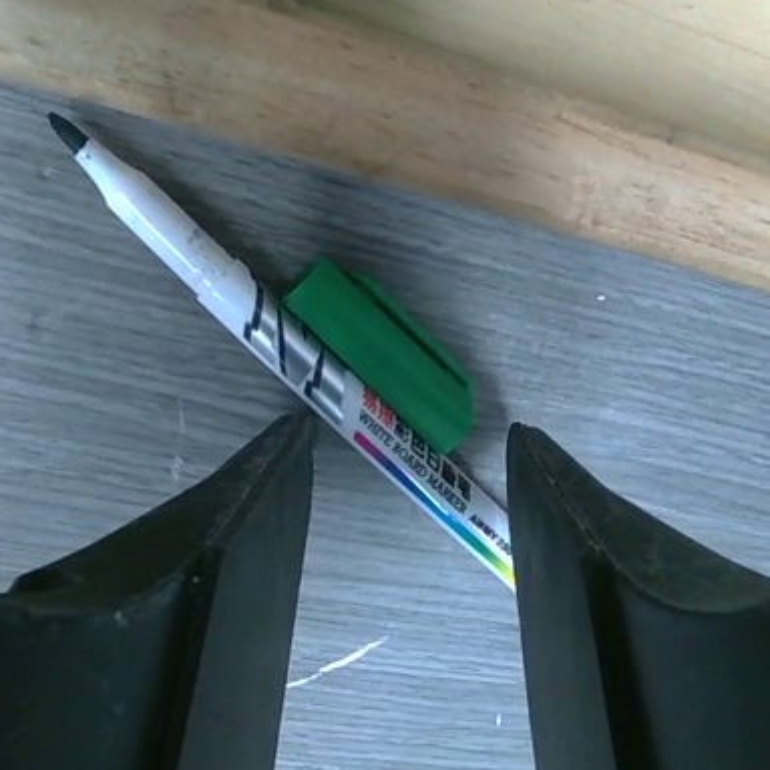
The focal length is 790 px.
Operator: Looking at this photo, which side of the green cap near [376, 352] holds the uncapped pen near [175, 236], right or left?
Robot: left
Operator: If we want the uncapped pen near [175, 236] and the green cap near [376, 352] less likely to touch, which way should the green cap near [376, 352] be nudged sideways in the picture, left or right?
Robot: right
